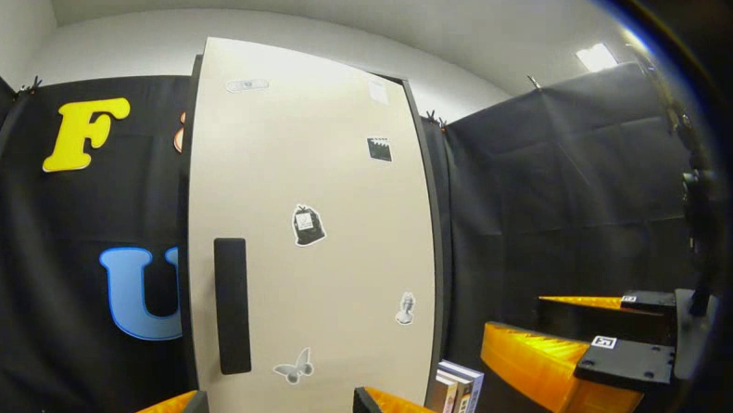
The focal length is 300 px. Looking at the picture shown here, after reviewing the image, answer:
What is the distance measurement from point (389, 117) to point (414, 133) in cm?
5.4

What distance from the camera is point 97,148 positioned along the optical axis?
639mm

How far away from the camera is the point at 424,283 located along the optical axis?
1.470ft

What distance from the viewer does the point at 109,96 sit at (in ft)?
2.270

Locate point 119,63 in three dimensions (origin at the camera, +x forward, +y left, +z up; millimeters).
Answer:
(737, 866, 716)

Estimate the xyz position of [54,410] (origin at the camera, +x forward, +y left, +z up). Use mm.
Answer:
(288, 918, -704)

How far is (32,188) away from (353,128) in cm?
96.8

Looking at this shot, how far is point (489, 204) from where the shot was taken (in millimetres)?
1411

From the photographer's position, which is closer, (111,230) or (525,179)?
(111,230)

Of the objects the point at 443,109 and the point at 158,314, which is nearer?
the point at 158,314

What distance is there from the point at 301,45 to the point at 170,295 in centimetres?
133.6

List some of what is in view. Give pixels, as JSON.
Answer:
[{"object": "shut door", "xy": [316, 287]}]

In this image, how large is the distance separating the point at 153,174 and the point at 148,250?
10.91 inches

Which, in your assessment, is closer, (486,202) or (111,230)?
(111,230)

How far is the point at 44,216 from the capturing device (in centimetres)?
48.7

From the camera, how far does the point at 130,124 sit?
0.723 meters

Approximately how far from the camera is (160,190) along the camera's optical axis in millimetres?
746

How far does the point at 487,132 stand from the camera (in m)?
1.463
